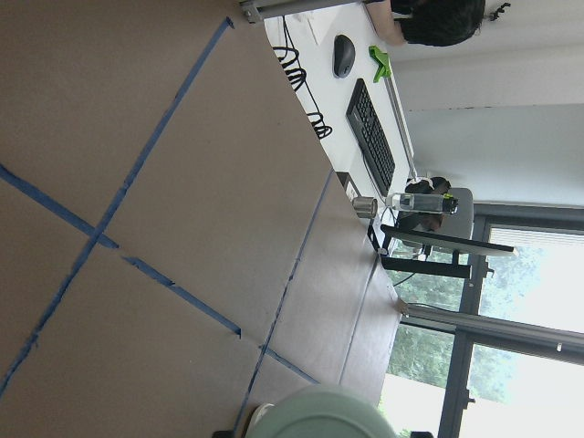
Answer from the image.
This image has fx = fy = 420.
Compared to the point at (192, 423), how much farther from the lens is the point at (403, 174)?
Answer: 114.8 centimeters
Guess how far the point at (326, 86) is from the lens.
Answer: 105.4 centimeters
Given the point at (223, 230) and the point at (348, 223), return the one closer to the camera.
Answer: the point at (223, 230)
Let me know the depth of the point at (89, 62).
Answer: 40.8 centimeters
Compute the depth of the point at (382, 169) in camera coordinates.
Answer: 144.9 centimeters
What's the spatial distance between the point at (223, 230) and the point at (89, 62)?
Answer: 27.4 centimeters
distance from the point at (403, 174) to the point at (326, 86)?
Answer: 78.2 centimeters
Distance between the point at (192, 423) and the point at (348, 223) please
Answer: 57.6 centimeters
